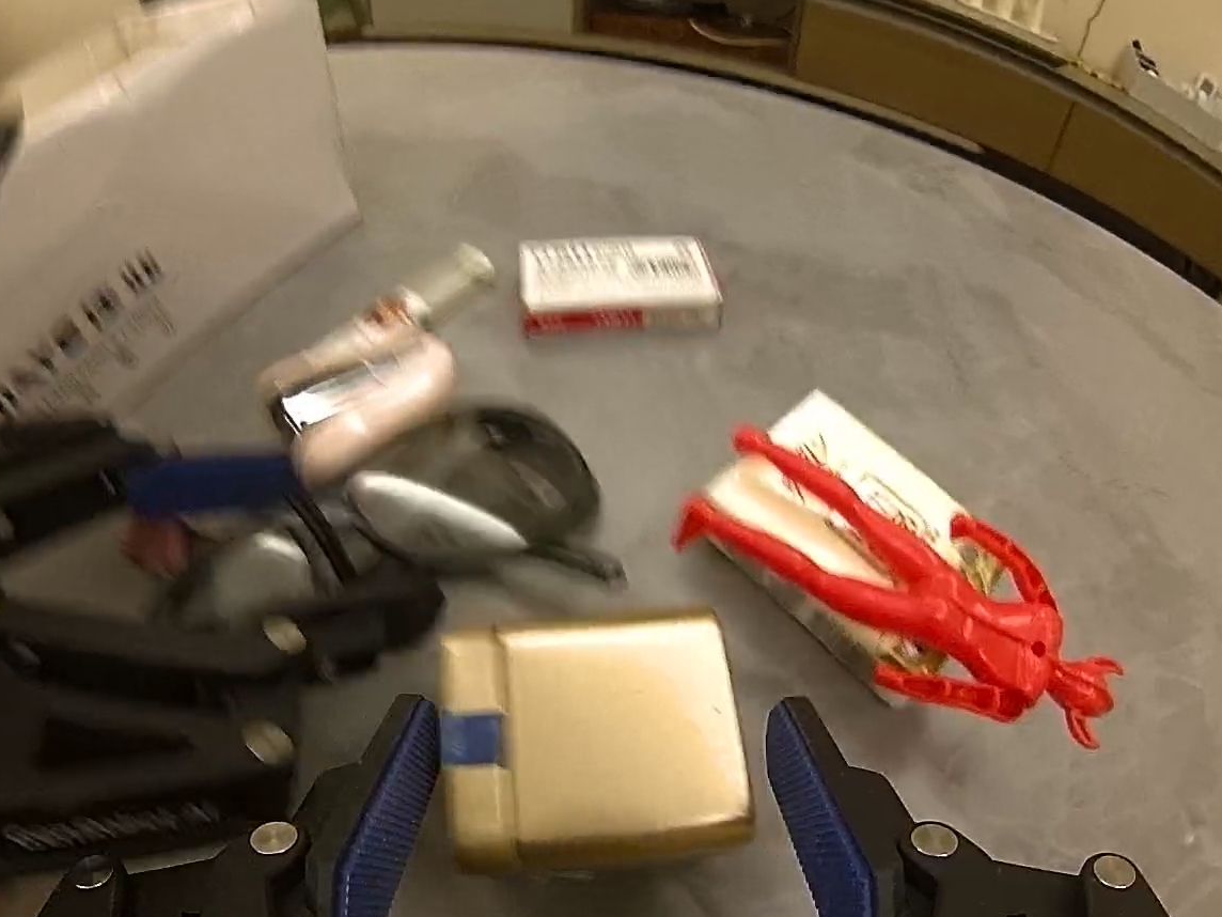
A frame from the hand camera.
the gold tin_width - 0.053 metres.
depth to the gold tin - 0.111 metres.
